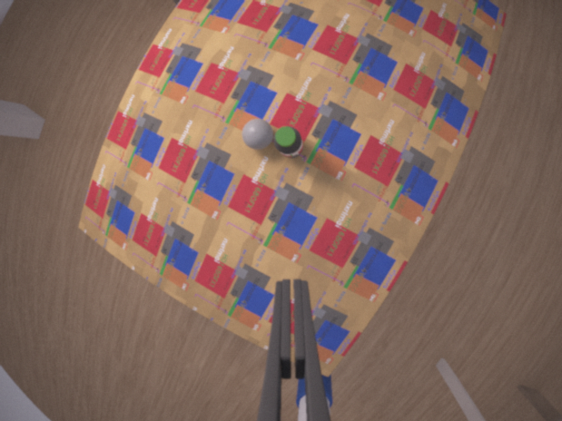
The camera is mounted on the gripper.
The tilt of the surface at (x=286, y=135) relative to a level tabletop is 0°.
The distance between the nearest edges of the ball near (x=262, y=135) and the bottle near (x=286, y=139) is 1.1 cm.
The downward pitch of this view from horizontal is 81°.
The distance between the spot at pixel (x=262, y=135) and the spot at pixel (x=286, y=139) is 7.9 cm.
